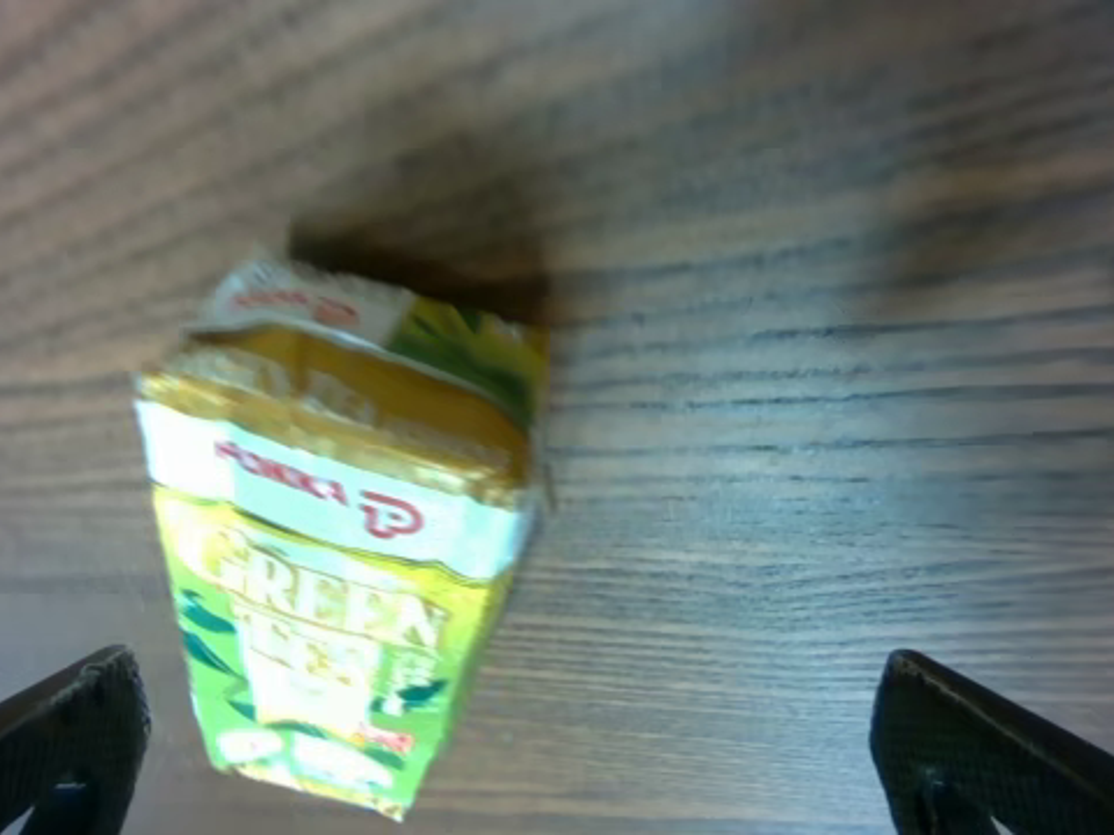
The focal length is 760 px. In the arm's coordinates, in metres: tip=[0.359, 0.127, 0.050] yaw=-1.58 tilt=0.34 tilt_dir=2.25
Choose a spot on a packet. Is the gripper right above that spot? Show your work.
Packet: at (340, 402)
Where the gripper would land: (592, 420)
Error right in the picture: about -0.028 m
Error up in the picture: about 0.027 m
Picture right, in the arm's axes = (cos(yaw), sin(yaw)) = (cos(-1.58), sin(-1.58)) = (-0.009, -1.000)
Picture up, in the arm's axes = (-sin(yaw), cos(yaw)) = (1.000, -0.009)
Move = error right * picture right + error up * picture up = -0.028 * (-0.009, -1.000) + 0.027 * (1.000, -0.009) = (0.027, 0.028) m
Target = tip + move = (0.359, 0.127) + (0.027, 0.028) = (0.386, 0.155) m
Length of the move = sqrt(0.027^2 + 0.028^2) = 0.039 m
Lined up (within 0.02 m)? 0.039 >= 0.02, so no
